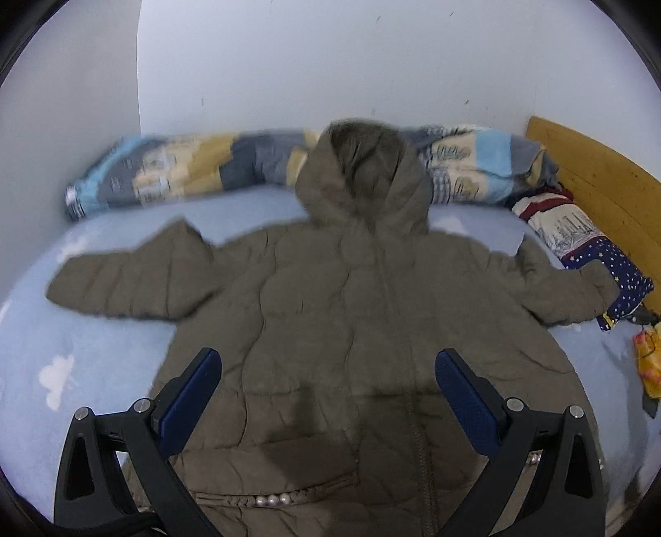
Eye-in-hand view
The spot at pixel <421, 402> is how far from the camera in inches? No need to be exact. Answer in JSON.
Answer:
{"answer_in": 8}
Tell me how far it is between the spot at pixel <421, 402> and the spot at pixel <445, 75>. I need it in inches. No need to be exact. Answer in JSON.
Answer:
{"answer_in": 47}
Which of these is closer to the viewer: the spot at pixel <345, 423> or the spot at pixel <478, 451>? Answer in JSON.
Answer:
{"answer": "spot at pixel <478, 451>"}
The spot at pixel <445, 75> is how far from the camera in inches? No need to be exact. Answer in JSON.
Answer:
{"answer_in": 30}
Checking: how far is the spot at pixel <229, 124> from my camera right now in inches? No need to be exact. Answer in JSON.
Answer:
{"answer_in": 35}
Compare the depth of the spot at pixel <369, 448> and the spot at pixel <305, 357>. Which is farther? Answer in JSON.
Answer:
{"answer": "spot at pixel <305, 357>"}
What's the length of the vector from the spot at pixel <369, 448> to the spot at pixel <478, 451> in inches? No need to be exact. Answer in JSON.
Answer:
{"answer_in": 5}
